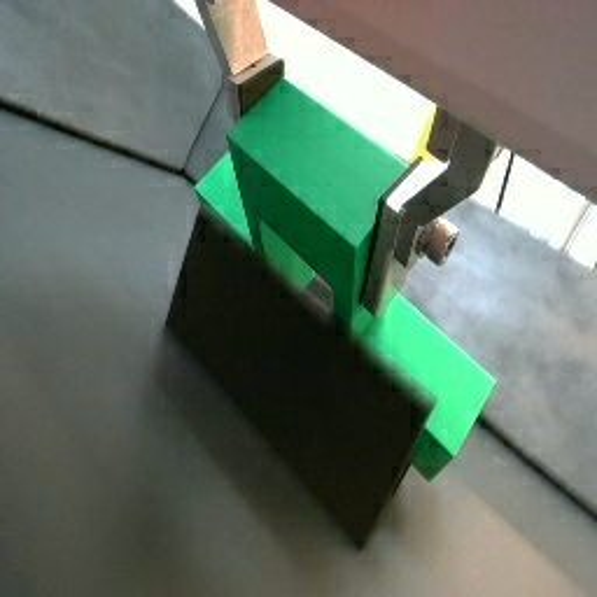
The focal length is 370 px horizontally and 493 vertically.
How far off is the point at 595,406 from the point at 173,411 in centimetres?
35.7

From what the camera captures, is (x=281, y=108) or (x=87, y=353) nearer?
(x=87, y=353)

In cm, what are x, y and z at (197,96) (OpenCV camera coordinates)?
(-13.9, -22.7, 53.7)

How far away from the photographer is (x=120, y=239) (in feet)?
0.776

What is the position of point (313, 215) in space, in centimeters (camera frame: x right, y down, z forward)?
(1.0, -2.8, 16.0)

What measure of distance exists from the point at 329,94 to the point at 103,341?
1.784 feet

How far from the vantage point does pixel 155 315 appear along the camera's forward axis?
0.184m

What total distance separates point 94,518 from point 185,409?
52mm

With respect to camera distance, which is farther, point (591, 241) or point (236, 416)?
point (591, 241)

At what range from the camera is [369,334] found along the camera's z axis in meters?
0.216

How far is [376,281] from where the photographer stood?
6.51 inches

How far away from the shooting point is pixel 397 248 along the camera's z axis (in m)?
0.146

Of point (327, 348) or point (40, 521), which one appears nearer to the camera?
point (40, 521)

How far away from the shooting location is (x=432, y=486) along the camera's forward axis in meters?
0.193

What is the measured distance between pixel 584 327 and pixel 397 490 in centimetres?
29.5

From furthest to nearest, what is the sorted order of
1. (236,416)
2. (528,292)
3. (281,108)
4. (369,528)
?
(528,292) → (281,108) → (236,416) → (369,528)

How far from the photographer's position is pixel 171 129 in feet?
1.601

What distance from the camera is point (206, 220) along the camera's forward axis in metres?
0.169

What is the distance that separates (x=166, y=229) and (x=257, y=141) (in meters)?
0.148

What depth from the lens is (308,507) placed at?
0.444 ft

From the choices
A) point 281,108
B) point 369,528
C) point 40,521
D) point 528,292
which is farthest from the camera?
point 528,292

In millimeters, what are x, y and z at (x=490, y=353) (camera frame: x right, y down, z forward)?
(190, 37, 345)
